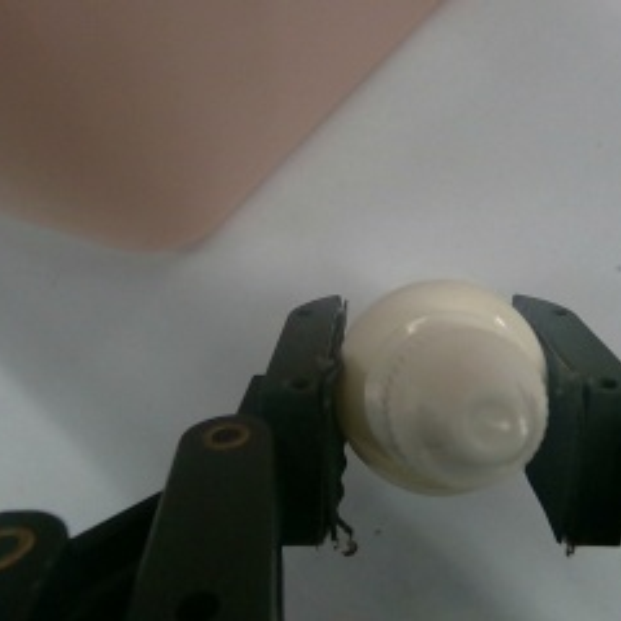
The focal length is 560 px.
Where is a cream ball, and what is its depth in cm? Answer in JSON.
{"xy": [443, 384], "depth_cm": 7.4}
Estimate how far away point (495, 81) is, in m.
0.134
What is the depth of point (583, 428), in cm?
7.5
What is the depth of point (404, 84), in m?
0.135
